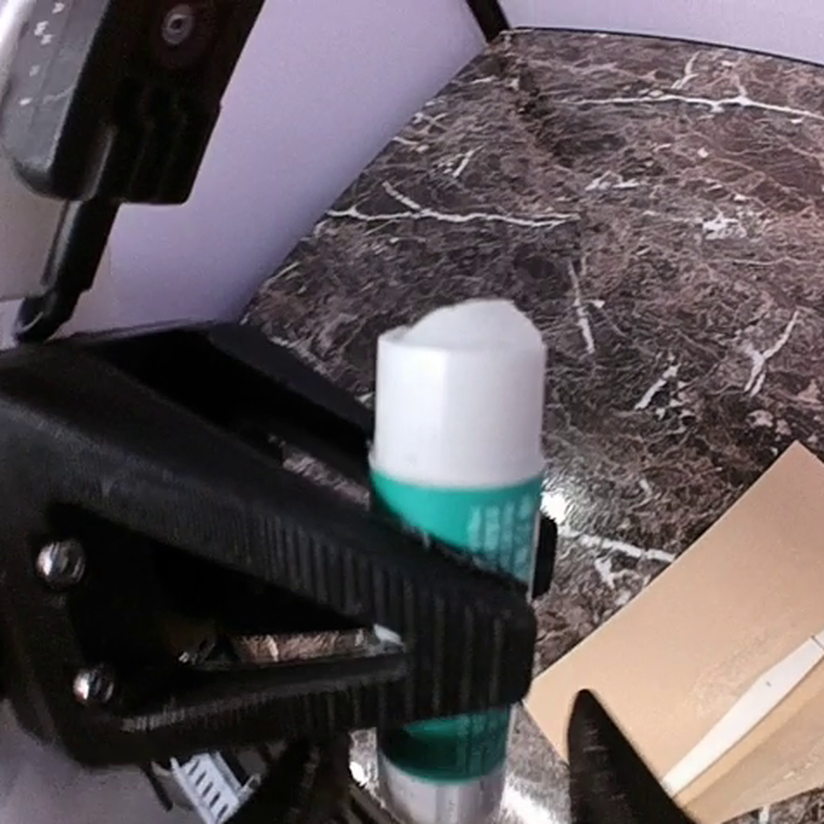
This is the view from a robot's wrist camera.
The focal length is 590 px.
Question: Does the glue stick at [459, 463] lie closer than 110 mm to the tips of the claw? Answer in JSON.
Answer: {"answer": true}

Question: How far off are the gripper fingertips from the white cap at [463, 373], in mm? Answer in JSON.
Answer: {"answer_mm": 62}

